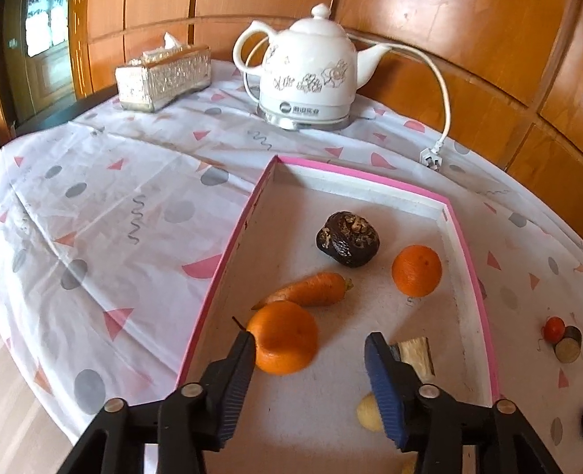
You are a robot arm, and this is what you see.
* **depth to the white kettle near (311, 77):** 32.3cm
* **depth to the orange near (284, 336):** 13.1cm
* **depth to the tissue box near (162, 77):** 38.8cm
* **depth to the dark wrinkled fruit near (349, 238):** 19.9cm
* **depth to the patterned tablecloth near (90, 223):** 21.8cm
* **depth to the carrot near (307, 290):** 17.2cm
